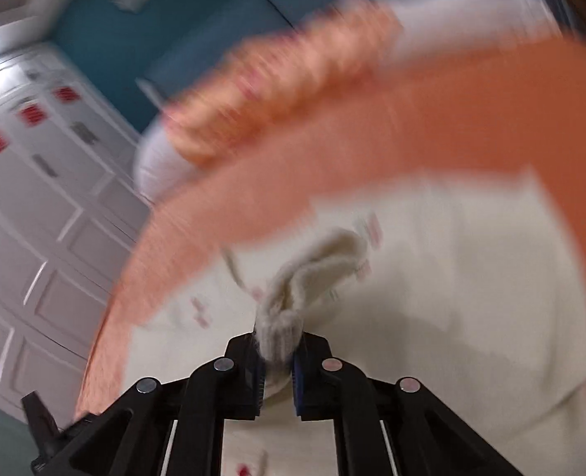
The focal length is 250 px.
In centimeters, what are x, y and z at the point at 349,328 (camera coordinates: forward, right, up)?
(19.0, 4.6, -7.1)

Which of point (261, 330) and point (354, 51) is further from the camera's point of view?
point (354, 51)

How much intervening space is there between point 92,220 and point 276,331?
5.144ft

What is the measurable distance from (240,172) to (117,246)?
1.161 m

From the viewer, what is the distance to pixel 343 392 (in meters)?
0.065

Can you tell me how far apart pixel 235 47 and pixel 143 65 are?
66.3cm

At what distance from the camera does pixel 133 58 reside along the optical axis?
1.143 m

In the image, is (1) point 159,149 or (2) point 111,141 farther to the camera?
(2) point 111,141

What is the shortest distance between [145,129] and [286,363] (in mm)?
2024

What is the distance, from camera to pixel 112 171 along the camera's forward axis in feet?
4.482

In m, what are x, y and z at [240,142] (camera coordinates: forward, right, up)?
(0.693, -0.149, 0.280)

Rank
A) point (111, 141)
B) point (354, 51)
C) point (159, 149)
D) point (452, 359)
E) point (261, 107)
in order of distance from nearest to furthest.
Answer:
point (452, 359) → point (354, 51) → point (261, 107) → point (159, 149) → point (111, 141)

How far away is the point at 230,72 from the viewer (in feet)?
1.951

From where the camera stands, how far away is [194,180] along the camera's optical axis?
80.5cm

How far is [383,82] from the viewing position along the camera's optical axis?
0.487 metres

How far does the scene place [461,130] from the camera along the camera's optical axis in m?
0.252

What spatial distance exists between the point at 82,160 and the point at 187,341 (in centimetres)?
163.8

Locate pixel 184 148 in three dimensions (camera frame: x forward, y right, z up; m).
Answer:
(0.704, -0.334, 0.282)

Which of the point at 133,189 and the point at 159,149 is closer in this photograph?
the point at 159,149

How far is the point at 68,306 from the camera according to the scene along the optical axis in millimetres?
846

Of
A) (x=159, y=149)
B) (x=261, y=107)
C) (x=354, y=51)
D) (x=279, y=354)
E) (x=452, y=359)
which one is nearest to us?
(x=279, y=354)

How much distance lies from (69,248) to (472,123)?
159.0 centimetres

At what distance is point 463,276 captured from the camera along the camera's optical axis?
0.158 m
